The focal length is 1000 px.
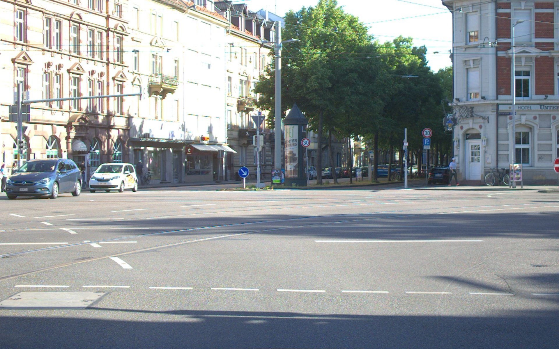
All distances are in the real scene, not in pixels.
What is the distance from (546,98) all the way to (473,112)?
13.9 ft

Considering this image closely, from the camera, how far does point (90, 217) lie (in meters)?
24.0

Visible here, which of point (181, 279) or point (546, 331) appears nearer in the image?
point (546, 331)

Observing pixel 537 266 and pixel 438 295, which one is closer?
pixel 438 295

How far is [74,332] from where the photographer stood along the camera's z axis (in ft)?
26.9

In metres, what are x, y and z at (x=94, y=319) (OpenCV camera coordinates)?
(-1.61, 1.29, 8.77)

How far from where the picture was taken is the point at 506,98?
5725cm

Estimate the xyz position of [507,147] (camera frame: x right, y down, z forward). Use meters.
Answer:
(13.23, -1.37, 57.53)

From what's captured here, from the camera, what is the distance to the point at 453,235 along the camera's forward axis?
1860 cm

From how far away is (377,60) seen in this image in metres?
69.0

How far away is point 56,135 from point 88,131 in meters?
4.23

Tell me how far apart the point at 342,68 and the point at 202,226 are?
50649 millimetres

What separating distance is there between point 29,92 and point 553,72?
30354 millimetres

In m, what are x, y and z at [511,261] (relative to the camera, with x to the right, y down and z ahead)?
(3.33, 1.28, 14.23)

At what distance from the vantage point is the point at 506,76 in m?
57.5

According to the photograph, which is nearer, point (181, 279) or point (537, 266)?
point (181, 279)

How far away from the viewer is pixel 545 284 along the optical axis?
1179 centimetres

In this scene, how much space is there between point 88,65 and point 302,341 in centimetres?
6293

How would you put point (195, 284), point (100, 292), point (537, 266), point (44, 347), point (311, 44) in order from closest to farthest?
point (44, 347) → point (100, 292) → point (195, 284) → point (537, 266) → point (311, 44)

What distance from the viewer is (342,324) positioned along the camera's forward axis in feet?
29.2

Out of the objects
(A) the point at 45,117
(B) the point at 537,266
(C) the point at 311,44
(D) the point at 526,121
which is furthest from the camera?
(C) the point at 311,44

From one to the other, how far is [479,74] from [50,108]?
2712 centimetres

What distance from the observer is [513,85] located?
189 ft
